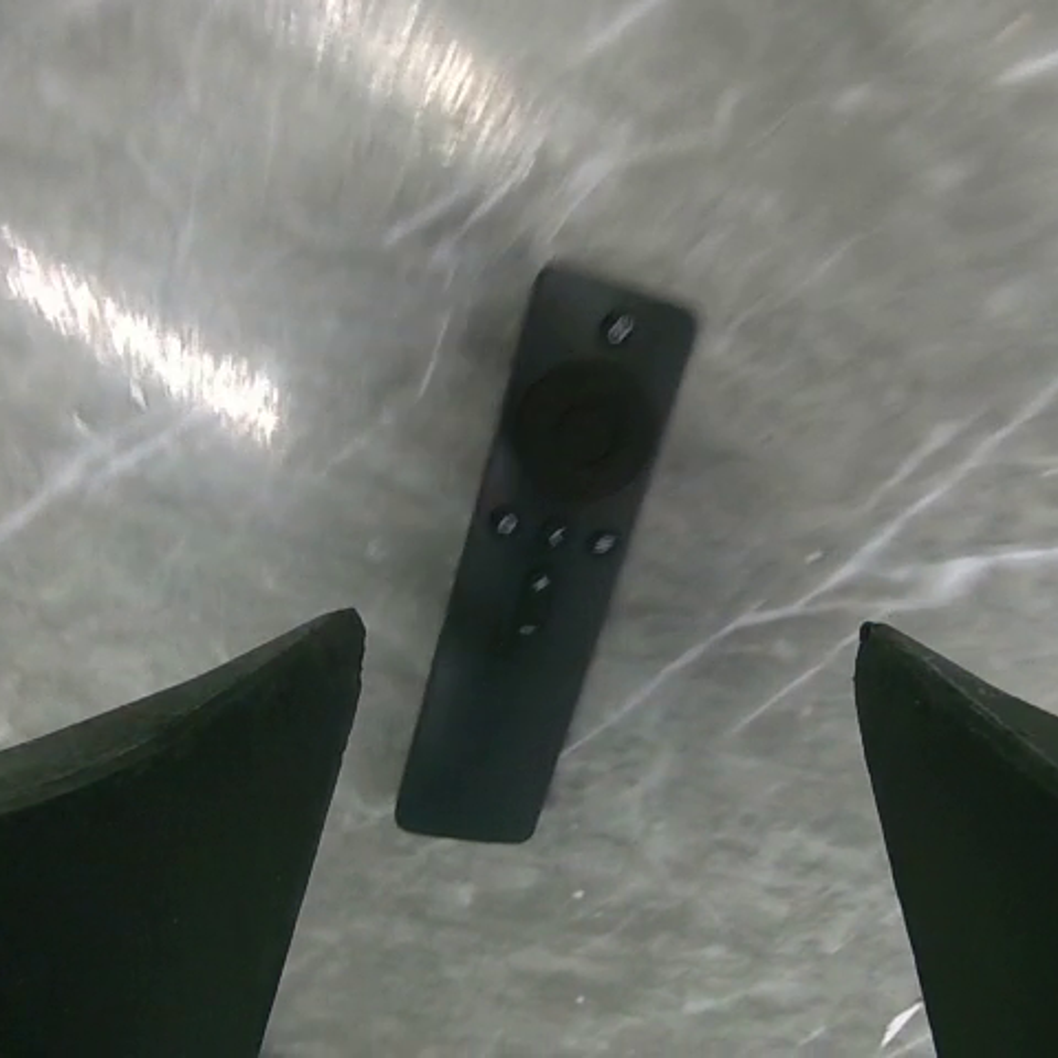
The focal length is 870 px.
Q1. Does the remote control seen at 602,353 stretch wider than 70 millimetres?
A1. No

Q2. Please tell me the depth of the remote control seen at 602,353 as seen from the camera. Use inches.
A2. 7.7

